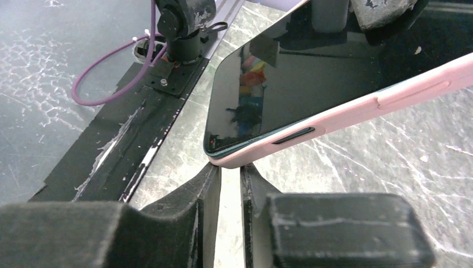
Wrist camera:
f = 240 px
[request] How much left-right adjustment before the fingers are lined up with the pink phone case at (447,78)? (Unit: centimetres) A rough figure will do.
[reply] Right by 7 centimetres
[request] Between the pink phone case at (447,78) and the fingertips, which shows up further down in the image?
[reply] The fingertips
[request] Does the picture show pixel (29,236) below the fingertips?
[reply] Yes
